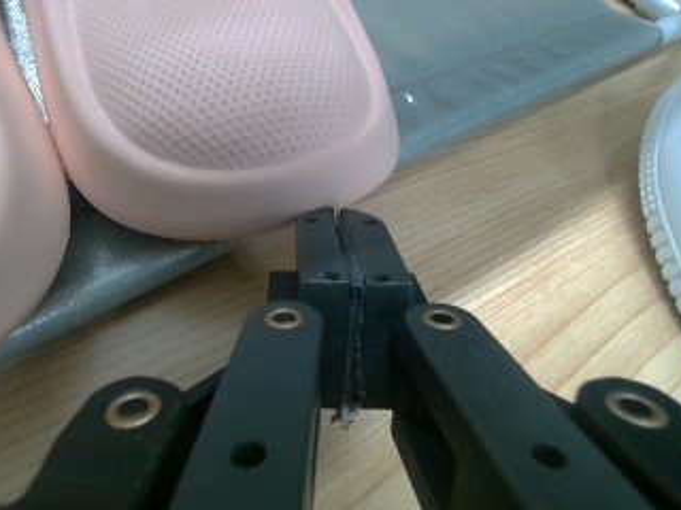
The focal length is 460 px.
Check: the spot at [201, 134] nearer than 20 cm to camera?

Yes.

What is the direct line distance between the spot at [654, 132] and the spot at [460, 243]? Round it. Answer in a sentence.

The spot at [654, 132] and the spot at [460, 243] are 8 cm apart.

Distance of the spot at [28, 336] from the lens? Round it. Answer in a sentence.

The camera is separated from the spot at [28, 336] by 10 cm.

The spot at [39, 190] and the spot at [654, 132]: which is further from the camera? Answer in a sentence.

From the camera's viewpoint, the farther of the spot at [39, 190] and the spot at [654, 132] is the spot at [654, 132].

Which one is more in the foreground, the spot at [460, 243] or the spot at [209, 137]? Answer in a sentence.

Looking at the spot at [460, 243] and the spot at [209, 137], the camera sits closer to the spot at [209, 137].

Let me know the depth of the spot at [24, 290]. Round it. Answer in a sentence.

Relative to the camera, the spot at [24, 290] sits at a depth of 8 cm.

